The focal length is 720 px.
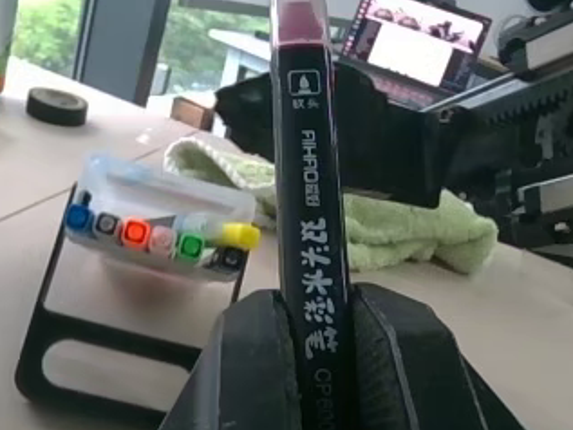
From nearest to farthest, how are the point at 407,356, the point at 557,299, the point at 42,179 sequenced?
the point at 407,356, the point at 42,179, the point at 557,299

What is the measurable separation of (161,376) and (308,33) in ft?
0.678

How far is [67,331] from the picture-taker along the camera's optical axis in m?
0.268

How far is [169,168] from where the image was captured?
50.4 cm

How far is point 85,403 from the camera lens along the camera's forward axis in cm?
25.3

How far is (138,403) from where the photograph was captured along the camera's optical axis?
10.55 inches

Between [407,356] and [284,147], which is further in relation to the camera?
[284,147]

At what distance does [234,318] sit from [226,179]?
41.0 cm

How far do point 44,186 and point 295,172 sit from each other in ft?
1.213

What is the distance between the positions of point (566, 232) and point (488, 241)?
13.47 inches

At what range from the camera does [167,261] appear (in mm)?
269

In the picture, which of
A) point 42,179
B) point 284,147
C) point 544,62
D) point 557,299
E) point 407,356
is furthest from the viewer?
point 557,299

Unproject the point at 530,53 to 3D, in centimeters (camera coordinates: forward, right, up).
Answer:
(17.2, 5.6, 3.7)

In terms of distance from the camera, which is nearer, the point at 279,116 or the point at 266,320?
the point at 266,320

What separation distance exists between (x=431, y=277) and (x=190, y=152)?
0.621ft

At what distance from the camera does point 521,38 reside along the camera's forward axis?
0.563ft

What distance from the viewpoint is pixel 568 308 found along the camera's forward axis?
1.720 feet

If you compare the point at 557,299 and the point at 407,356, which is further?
the point at 557,299

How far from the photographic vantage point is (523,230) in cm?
17.3

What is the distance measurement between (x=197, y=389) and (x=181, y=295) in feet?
0.951

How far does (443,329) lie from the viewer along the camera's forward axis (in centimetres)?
7.8

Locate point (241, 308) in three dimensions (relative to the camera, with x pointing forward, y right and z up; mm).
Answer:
(86, -5, -11)

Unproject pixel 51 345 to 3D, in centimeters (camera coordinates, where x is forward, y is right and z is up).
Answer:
(27.9, -9.4, -5.2)
